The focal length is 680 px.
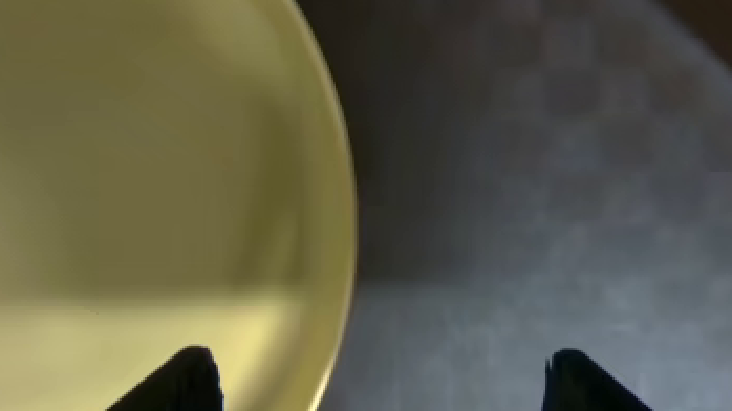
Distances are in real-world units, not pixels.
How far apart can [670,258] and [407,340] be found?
0.066 m

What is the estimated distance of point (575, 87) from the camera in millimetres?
161

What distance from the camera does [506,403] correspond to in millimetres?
167

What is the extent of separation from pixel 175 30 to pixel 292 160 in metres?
0.042

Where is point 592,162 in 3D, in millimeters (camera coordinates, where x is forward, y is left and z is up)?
(162, -54, 10)

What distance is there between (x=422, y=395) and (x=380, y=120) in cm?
6.7

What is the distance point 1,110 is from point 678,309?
0.172 metres

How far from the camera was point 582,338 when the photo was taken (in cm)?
16.5

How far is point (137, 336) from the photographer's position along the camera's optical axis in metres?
0.168

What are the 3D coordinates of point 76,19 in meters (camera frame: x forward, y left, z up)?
(0.163, 0.071, 0.045)

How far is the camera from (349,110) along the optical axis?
164 mm

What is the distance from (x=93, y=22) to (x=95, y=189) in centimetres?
4.1

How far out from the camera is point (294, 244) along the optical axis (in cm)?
16.6

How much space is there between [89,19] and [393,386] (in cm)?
11.6

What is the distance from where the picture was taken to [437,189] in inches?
6.47

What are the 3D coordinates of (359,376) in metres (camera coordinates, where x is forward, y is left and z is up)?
(0.168, 0.001, -0.041)

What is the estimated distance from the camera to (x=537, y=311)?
6.50 inches

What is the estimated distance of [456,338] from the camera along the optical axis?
166 mm
